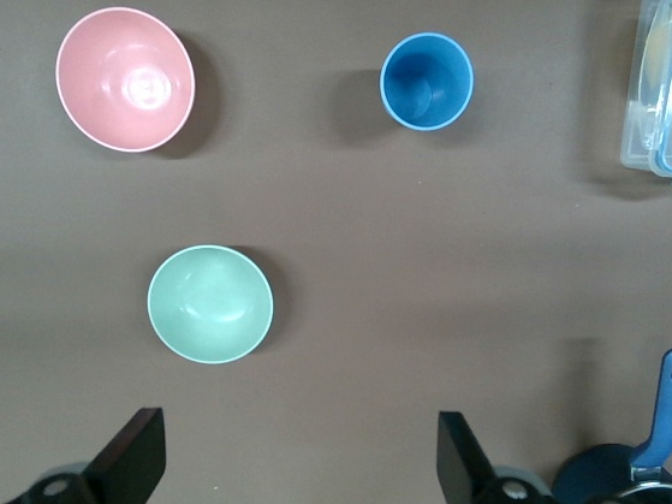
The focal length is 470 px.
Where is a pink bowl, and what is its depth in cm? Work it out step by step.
Position in the image: (123, 69)
Edges: (125, 7), (125, 150)
Apparent span = 150 - 7 = 143 px
Physical span ≈ 13.6 cm
Depth = focal length · physical span / apparent span = 470 · 13.6 / 143 = 44.7 cm
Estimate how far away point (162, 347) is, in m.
0.568
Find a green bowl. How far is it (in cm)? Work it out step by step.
Position in the image: (210, 304)
Edges: (148, 304), (272, 304)
Apparent span = 272 - 148 = 124 px
Physical span ≈ 13.5 cm
Depth = focal length · physical span / apparent span = 470 · 13.5 / 124 = 51.2 cm
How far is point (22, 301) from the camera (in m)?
0.551
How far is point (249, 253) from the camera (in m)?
0.545
